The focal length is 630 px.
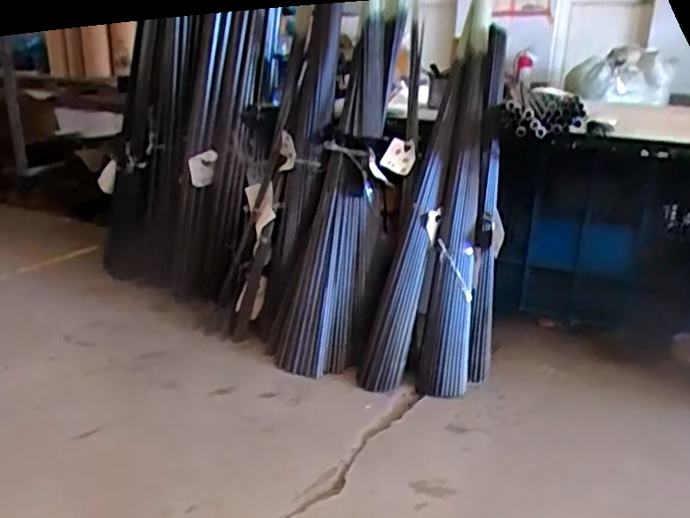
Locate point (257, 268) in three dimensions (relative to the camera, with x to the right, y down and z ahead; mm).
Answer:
(-227, 24, 1642)

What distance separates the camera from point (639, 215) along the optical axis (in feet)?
5.276

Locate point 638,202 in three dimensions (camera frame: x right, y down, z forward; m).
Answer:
(0.738, -0.142, 1.592)

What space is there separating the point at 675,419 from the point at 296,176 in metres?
1.031

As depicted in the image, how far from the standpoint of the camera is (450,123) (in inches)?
59.81

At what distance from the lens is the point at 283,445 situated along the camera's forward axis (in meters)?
1.200

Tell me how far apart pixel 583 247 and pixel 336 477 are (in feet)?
3.163

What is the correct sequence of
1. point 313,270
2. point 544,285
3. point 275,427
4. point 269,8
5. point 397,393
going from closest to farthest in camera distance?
1. point 275,427
2. point 397,393
3. point 313,270
4. point 544,285
5. point 269,8

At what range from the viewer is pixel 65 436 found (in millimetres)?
1168

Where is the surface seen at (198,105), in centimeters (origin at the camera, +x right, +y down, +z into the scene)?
(-52.0, -54.5, 224.1)

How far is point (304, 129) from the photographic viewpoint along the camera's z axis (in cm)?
169.1

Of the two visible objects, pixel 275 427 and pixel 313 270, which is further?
pixel 313 270

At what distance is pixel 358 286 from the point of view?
1586 mm

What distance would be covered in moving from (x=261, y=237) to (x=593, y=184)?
859 millimetres

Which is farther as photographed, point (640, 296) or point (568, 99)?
point (640, 296)

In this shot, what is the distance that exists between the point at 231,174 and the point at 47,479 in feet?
3.213

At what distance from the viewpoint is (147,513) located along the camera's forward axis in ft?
3.334

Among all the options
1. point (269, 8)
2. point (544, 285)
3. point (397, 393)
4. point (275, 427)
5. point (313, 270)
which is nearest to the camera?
point (275, 427)

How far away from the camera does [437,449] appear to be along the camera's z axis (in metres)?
1.214

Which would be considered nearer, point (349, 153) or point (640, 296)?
point (349, 153)

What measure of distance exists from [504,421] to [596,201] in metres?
0.658

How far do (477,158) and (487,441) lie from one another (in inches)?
24.75

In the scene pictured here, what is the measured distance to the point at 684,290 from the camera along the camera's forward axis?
164.1 centimetres
